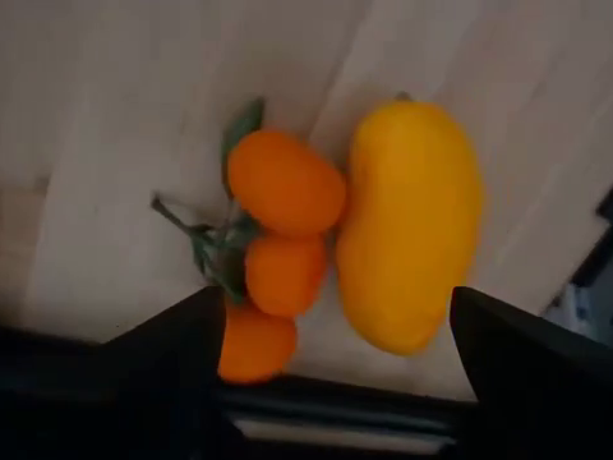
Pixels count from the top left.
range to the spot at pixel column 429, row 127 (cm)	16
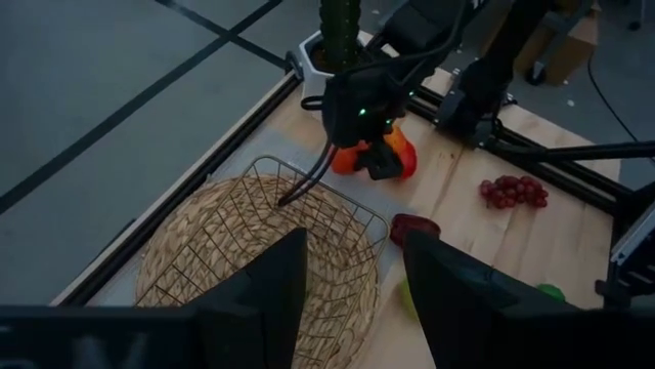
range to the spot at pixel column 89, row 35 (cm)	189
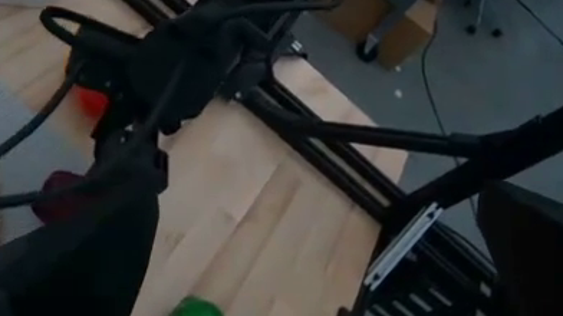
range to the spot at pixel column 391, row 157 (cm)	85
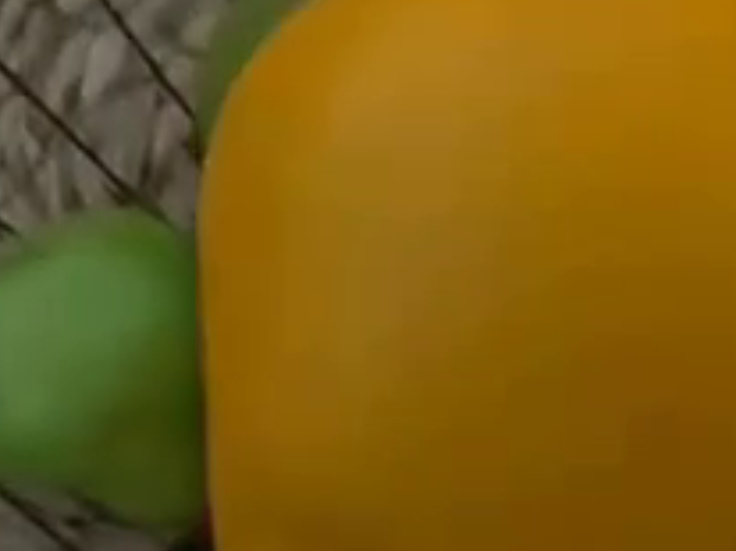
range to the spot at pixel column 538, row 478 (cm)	6
